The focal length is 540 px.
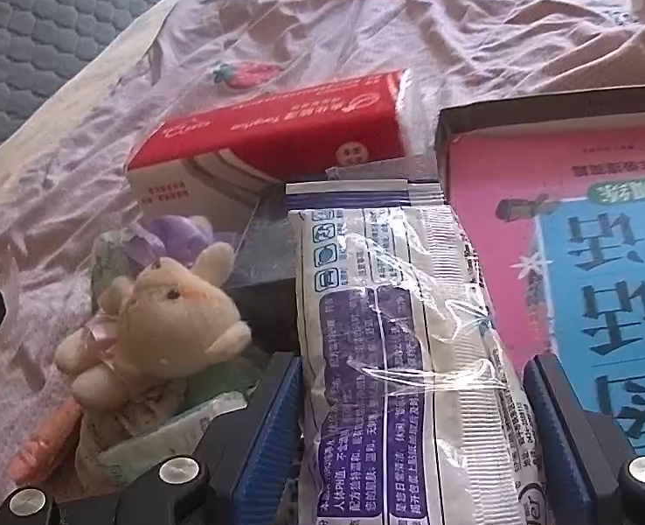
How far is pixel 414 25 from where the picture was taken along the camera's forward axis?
0.506m

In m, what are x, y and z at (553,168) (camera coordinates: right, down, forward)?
(0.136, -0.056, 0.296)

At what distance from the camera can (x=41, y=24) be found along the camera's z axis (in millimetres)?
783

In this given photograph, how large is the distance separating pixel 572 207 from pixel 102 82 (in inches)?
27.02

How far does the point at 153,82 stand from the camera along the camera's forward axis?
0.628 metres

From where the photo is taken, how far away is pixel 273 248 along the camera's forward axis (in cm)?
25.4

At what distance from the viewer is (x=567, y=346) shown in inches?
8.68

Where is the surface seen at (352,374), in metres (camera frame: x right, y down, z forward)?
(0.006, 0.023, 0.111)

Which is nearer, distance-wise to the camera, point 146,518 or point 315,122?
point 146,518

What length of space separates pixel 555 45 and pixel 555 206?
20.4 cm

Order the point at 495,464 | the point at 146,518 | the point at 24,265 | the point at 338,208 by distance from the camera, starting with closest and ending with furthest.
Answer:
the point at 146,518 < the point at 495,464 < the point at 338,208 < the point at 24,265

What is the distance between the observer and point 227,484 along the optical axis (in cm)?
8.0

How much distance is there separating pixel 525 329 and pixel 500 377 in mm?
141

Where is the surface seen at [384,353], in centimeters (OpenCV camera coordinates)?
(1.3, 1.9, 11.3)

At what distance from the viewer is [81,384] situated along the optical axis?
238mm

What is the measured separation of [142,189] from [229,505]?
0.278 metres

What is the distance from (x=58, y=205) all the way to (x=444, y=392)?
47.9cm

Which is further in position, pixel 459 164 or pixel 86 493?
pixel 459 164

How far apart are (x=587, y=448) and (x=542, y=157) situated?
261 mm

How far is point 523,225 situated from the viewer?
0.277m

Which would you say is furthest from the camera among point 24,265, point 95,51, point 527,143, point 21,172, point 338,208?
point 95,51

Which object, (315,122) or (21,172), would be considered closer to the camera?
(315,122)

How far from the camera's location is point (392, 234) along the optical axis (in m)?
0.138
